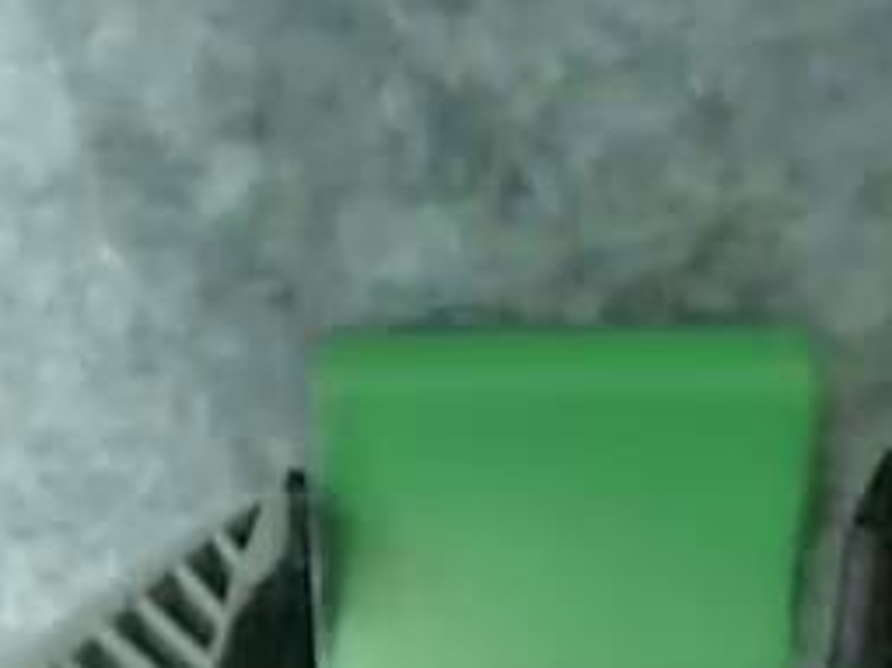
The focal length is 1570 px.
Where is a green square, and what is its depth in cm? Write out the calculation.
Pixel: (561, 508)
Endpoints: (327, 554), (795, 554)
Size in the image = 795 - 327 = 468 px
Physical size ≈ 3.5 cm
Depth = focal length · physical size / size in the image = 1570 · 3.5 / 468 = 11.7 cm
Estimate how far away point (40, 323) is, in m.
0.12
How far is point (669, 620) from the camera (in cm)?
12.0
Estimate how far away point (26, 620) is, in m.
0.13
